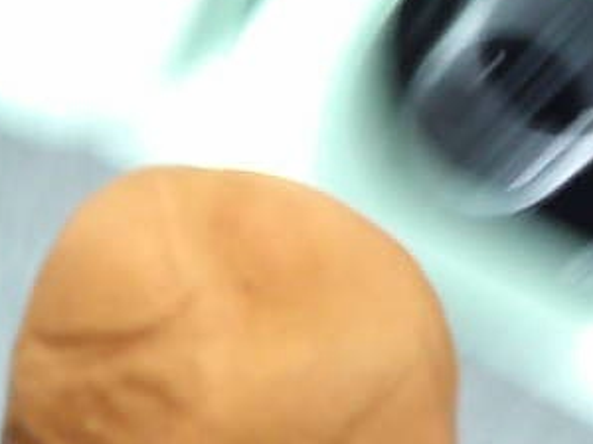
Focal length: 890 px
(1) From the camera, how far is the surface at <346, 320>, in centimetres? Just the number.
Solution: 8.4
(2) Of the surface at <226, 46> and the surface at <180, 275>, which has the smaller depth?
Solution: surface at <180, 275>
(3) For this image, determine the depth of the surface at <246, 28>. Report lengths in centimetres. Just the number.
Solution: 16.8
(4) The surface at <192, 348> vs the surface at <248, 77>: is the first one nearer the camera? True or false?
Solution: true
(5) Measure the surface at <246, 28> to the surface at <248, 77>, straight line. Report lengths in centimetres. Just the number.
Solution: 0.9
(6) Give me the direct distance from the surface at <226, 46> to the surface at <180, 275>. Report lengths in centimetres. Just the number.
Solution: 9.3
